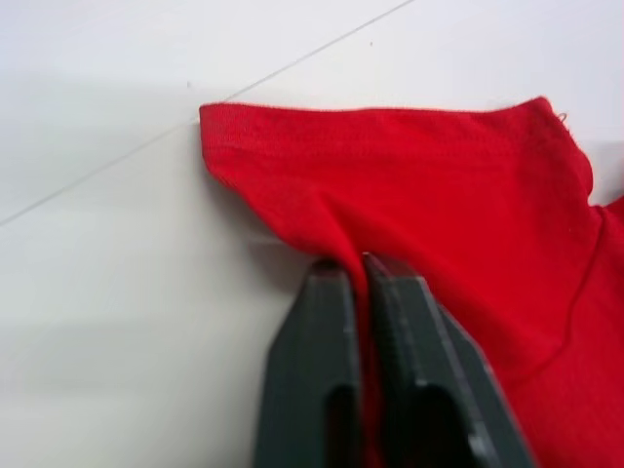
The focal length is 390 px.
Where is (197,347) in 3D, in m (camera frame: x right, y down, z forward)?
(-0.026, 0.026, 0.088)

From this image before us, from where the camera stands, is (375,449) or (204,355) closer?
(375,449)

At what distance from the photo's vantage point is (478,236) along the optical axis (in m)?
0.11

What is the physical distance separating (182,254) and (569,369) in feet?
0.34

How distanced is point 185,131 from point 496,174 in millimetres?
96

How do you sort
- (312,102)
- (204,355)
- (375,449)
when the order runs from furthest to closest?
(312,102), (204,355), (375,449)

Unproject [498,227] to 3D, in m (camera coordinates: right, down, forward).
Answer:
(0.054, -0.002, 0.111)

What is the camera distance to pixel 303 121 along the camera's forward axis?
0.359 feet

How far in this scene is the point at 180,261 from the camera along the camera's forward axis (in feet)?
0.32

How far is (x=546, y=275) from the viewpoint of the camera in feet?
0.35

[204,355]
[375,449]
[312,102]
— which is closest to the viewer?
[375,449]

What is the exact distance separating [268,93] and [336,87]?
24 millimetres

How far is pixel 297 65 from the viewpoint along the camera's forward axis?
0.14 meters

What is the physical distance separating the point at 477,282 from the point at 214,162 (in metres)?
0.08

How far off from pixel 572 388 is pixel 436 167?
0.218 ft

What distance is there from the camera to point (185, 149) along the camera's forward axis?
0.12m

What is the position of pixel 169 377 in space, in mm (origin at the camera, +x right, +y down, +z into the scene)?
(-32, 32, 86)

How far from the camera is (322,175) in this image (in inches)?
4.11

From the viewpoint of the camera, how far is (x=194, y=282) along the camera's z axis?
95mm

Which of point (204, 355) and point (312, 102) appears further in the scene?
point (312, 102)

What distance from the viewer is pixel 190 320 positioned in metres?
0.09

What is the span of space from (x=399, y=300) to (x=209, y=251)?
0.05m
